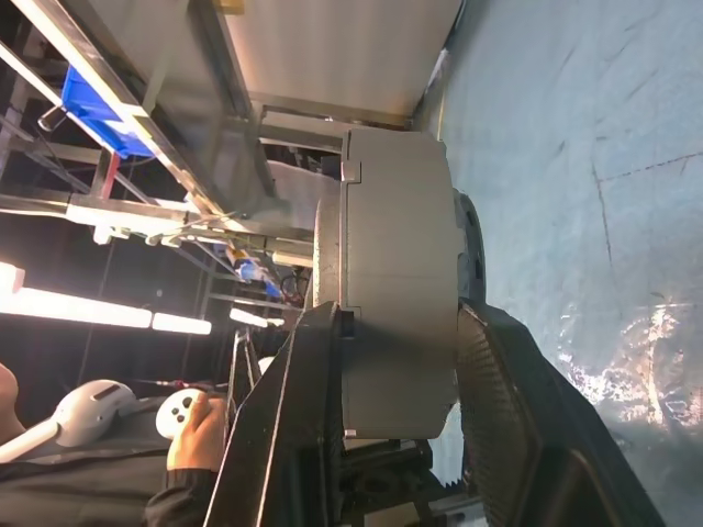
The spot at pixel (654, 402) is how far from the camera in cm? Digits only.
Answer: 17.0
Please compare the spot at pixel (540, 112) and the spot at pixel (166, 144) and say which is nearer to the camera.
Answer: spot at pixel (540, 112)
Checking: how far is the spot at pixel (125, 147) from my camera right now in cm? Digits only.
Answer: 72.0
